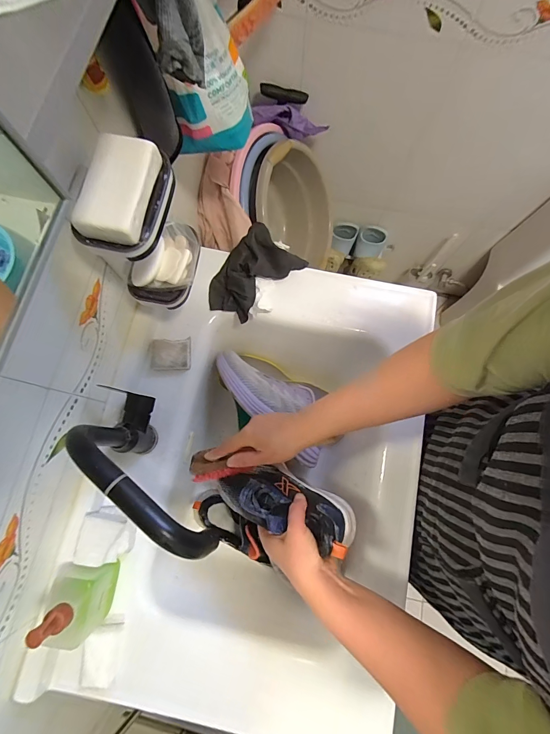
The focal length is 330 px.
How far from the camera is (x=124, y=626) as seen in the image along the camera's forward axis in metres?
0.477

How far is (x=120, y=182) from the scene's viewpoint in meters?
0.342

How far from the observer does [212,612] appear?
509 millimetres

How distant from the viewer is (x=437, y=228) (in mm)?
1127

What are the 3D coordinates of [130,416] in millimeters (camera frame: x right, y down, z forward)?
(-208, 71, 480)

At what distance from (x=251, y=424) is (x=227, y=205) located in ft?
1.642

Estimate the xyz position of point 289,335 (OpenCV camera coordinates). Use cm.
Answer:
(2.7, -5.9, 62.9)

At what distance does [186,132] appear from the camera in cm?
47.8

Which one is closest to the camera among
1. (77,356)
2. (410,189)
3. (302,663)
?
(77,356)

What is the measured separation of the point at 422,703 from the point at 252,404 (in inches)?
15.72

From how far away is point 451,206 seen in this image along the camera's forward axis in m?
1.035

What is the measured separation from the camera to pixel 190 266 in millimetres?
476

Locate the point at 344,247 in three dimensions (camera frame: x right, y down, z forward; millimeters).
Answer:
(257, -442, 1226)

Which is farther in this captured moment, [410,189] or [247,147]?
[410,189]

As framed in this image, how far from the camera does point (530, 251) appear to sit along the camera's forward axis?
1102 mm

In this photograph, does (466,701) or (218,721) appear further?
(218,721)

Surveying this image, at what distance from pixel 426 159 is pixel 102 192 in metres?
0.915

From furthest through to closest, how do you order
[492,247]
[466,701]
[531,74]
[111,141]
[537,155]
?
1. [492,247]
2. [537,155]
3. [531,74]
4. [111,141]
5. [466,701]

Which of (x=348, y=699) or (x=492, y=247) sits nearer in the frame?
(x=348, y=699)

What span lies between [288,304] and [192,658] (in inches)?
22.32

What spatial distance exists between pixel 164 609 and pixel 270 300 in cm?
51.4

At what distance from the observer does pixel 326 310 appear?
0.608 metres

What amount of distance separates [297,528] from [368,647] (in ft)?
0.419
